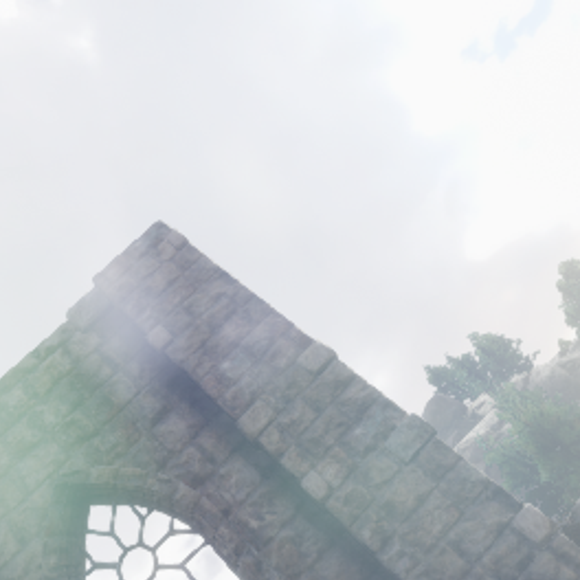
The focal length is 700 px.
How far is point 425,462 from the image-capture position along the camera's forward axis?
7412mm

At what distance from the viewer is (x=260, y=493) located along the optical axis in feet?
25.6

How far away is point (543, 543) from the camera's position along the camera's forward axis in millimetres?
6864

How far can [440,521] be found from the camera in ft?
23.2

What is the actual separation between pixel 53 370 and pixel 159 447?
1.95m

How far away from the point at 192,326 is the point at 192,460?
161 centimetres

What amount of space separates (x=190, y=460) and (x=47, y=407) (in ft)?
6.91

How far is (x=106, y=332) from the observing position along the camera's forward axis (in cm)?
924

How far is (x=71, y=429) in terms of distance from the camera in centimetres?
854

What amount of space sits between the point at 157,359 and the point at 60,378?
4.37 ft

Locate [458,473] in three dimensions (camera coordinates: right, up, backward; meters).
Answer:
(1.56, -1.78, -7.31)

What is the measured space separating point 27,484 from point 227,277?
11.4 ft

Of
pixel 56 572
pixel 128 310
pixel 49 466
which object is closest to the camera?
pixel 56 572

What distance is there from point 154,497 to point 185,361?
5.20ft

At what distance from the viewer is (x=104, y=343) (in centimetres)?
915

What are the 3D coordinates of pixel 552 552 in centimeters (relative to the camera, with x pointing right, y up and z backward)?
(225, -231, -683)

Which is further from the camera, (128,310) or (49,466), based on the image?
(128,310)

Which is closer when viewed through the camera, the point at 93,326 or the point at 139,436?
the point at 139,436

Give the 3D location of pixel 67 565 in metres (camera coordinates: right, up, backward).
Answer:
(-2.55, -3.09, -7.83)

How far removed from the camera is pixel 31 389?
8955 mm

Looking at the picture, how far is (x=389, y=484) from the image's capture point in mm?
7333

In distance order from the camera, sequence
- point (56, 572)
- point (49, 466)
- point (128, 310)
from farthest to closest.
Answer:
point (128, 310)
point (49, 466)
point (56, 572)
